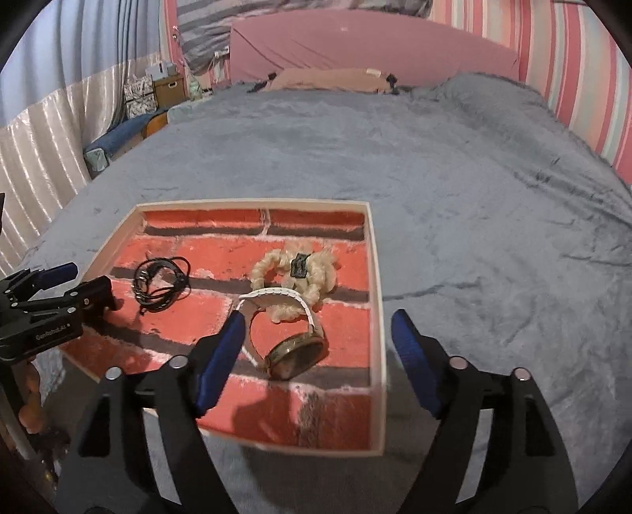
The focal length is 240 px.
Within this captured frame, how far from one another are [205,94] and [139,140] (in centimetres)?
60.3

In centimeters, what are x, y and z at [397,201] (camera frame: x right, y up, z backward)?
(11.5, 7.0, -32.6)

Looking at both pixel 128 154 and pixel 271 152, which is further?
pixel 128 154

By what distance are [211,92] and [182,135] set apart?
124.6cm

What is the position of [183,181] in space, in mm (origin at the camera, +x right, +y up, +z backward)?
(-247, 131, -395)

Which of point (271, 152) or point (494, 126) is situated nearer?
point (271, 152)

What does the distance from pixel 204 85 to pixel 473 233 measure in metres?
2.086

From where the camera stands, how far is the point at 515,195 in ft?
1.156

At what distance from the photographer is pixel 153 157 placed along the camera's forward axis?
0.507 m

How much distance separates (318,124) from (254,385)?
23.54 inches

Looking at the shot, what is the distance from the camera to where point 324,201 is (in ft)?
0.894

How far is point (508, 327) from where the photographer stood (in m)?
0.182

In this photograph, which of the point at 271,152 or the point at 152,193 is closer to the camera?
the point at 152,193

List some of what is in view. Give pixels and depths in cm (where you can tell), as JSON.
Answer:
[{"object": "cream scrunchie", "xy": [294, 276], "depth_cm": 21.8}, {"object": "white-strapped watch", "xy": [294, 348], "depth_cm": 14.5}, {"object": "black cord bracelet", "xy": [159, 286]}]

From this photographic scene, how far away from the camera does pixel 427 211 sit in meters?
0.313

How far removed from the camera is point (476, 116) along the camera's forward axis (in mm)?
699

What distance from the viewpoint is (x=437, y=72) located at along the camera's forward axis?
1067 millimetres

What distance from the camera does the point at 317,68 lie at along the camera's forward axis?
1197 mm
